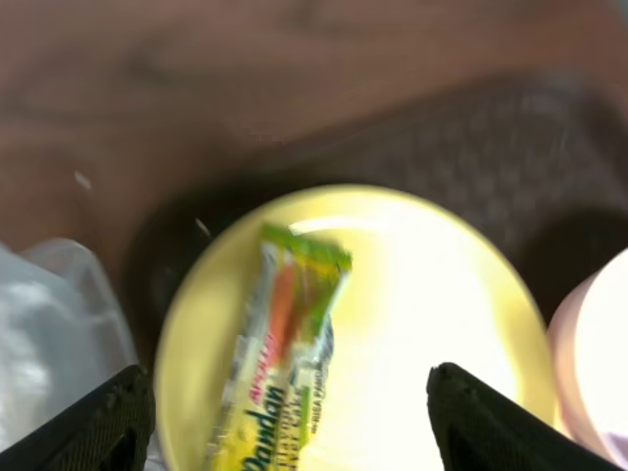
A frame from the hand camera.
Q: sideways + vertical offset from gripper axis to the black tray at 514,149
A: right: 0.137 metres, up: 0.007 metres
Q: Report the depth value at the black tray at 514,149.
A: approx. 0.254 metres
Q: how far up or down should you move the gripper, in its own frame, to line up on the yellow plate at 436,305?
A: down: 0.059 metres
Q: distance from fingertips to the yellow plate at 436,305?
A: approx. 0.152 metres
